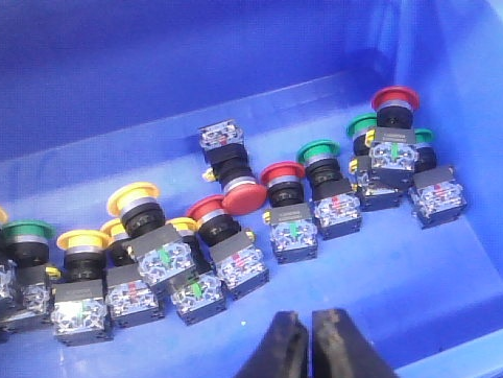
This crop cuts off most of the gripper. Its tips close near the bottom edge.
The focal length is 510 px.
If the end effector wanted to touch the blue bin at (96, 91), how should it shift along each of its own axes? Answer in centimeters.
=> left: 16.3, up: 3.0 and forward: 33.1
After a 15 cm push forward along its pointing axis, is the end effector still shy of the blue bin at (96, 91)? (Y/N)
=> Y.
